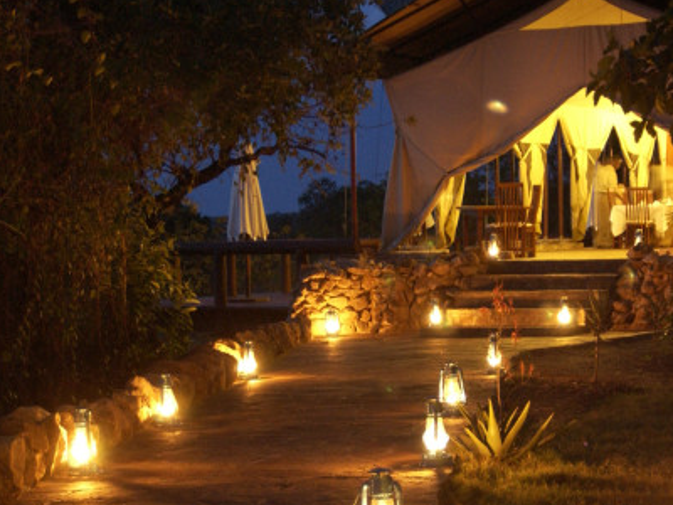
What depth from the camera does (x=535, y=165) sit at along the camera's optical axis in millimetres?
19621

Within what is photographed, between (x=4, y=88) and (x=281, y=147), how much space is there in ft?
16.1

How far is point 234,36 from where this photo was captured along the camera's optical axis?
29.6ft

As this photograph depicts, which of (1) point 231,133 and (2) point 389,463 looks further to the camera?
(1) point 231,133

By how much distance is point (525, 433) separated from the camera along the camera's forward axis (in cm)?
723

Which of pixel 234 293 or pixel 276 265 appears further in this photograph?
pixel 276 265

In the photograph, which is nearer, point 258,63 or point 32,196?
point 32,196

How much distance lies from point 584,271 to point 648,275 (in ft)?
3.99

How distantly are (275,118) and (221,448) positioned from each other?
3.98m

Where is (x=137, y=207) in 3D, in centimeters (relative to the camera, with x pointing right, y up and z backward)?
(-159, 35, -998)

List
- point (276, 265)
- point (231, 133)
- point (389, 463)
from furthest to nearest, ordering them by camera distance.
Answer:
point (276, 265)
point (231, 133)
point (389, 463)

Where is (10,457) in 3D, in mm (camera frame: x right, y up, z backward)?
(-1595, -1008, -6110)

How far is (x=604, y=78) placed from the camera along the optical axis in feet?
11.5

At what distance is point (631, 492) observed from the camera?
18.5ft

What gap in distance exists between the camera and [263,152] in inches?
480

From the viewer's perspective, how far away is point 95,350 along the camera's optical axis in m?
9.89

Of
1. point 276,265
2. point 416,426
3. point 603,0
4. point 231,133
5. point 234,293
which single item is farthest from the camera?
point 276,265

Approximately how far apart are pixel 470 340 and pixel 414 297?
6.38 ft

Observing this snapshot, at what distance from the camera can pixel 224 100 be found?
31.6 ft

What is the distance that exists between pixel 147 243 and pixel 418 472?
16.8 feet

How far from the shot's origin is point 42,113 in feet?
23.3

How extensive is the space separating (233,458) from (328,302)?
26.7ft

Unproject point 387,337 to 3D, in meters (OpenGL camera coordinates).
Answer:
(0.61, -1.01, -14.43)
